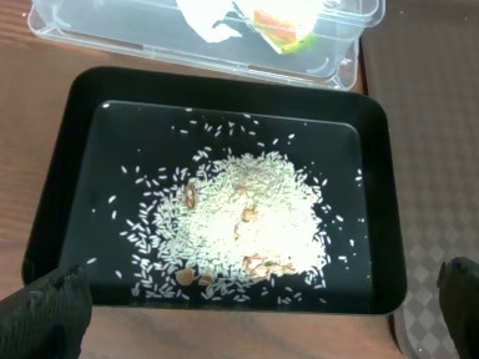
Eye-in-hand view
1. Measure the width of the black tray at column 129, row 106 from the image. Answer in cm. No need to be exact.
About 19 cm
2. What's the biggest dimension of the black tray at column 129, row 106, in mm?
About 274 mm
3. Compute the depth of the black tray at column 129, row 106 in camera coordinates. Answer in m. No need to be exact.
About 0.37 m
